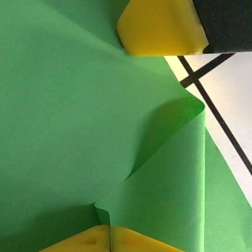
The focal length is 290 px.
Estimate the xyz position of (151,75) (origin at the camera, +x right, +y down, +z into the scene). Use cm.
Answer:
(1.0, -2.2, 12.5)

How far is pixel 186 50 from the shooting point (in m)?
0.097

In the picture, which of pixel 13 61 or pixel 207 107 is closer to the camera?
pixel 13 61

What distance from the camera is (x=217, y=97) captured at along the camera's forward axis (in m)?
0.144

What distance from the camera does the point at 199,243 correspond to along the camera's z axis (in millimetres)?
109

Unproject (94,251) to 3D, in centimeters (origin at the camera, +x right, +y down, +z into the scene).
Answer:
(-0.8, 3.2, 7.2)

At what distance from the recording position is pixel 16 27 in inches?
4.00

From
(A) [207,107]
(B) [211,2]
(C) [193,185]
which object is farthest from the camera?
(A) [207,107]

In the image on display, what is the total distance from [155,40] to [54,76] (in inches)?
1.51

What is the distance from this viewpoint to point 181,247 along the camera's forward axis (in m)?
0.103

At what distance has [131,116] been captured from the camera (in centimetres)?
11.4

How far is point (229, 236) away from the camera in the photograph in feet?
0.400

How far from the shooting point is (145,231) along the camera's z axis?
0.326ft

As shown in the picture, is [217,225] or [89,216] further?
[217,225]

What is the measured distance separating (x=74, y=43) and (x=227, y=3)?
0.055 meters

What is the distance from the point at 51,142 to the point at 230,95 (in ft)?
0.315

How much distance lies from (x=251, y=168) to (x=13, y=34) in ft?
0.397
